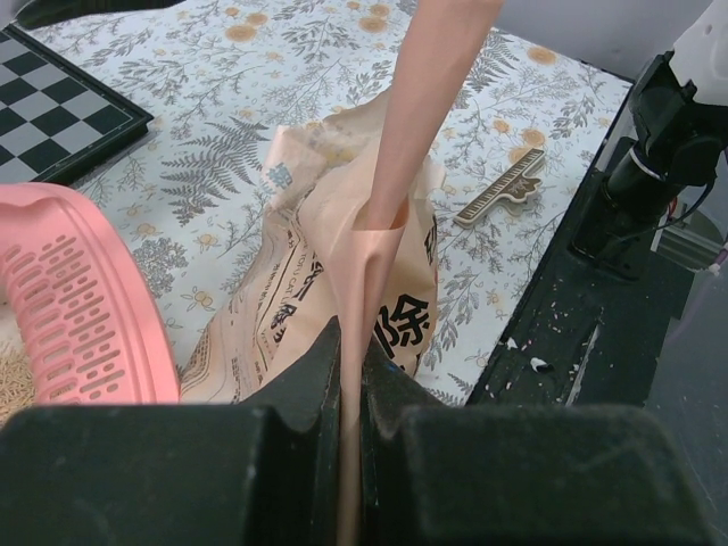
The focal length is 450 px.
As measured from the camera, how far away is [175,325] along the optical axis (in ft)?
1.20

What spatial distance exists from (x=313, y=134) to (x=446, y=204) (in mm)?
255

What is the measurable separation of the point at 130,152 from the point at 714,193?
63.7 centimetres

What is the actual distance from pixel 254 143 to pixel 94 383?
31.3cm

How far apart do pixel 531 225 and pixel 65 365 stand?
16.11 inches

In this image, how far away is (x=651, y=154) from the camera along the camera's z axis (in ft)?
1.25

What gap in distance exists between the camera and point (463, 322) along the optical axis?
0.39m

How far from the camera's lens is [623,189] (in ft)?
1.43

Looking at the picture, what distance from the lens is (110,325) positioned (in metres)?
0.26

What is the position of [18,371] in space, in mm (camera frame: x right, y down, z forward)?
(-252, 71, 330)

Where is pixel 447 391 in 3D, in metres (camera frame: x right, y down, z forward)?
(0.073, 0.090, 0.351)

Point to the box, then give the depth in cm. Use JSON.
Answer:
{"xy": [93, 302], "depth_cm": 27.2}

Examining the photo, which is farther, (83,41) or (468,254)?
(83,41)

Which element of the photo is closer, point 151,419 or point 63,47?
point 151,419

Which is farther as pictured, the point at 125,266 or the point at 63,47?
the point at 63,47

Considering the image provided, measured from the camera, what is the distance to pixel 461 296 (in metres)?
0.40

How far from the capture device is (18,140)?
1.419 ft

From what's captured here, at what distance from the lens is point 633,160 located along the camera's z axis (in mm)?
417
